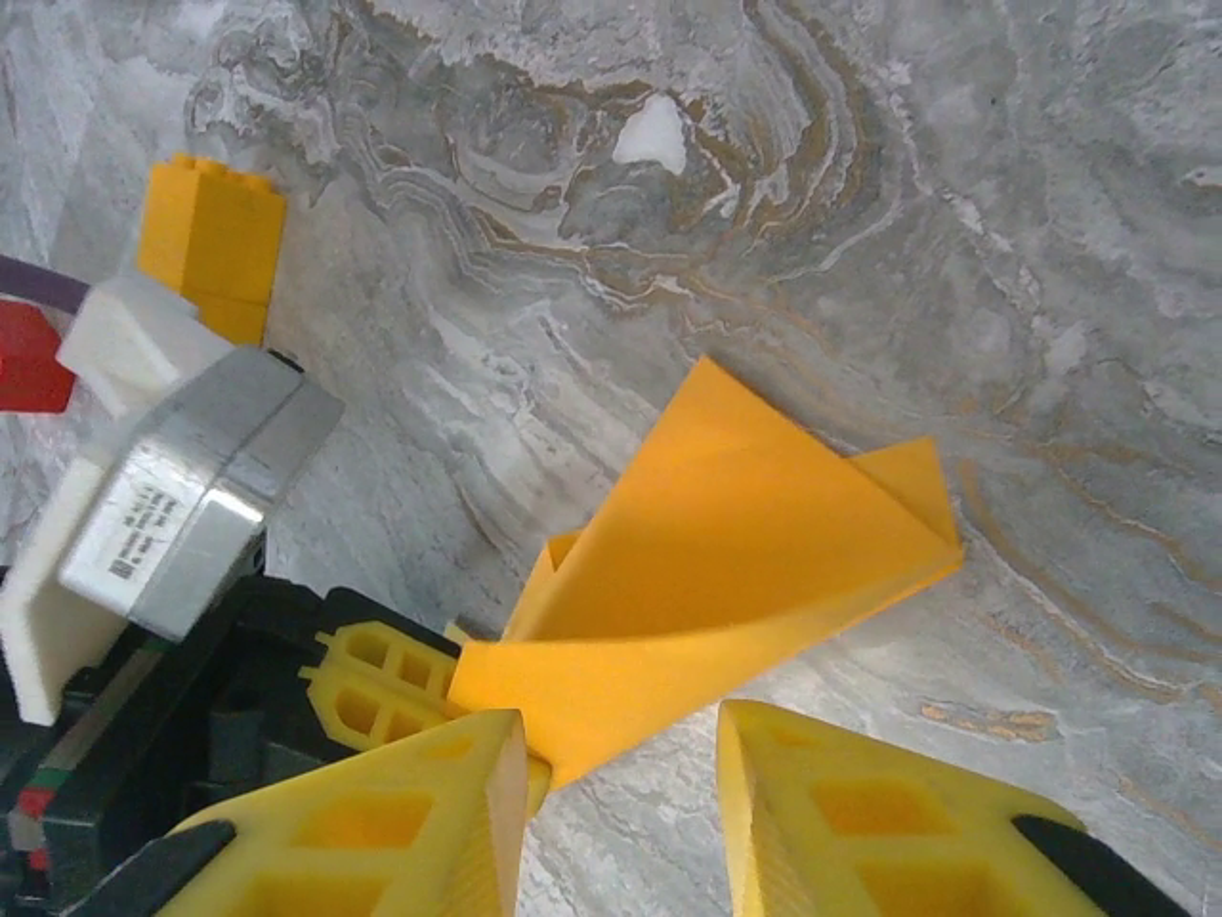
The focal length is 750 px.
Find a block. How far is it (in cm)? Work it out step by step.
Pixel: (214, 218)
Edges: (200, 293), (222, 165)
Apparent size = √((222 - 200)² + (293 - 165)²) = 130 px
Real size ≈ 4.3 cm
Depth = focal length · real size / apparent size = 750 · 4.3 / 130 = 24.8 cm
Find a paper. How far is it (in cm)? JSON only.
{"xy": [739, 543], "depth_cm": 16.4}
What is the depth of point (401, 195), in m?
0.230
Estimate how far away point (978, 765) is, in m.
0.144
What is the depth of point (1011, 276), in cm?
14.0
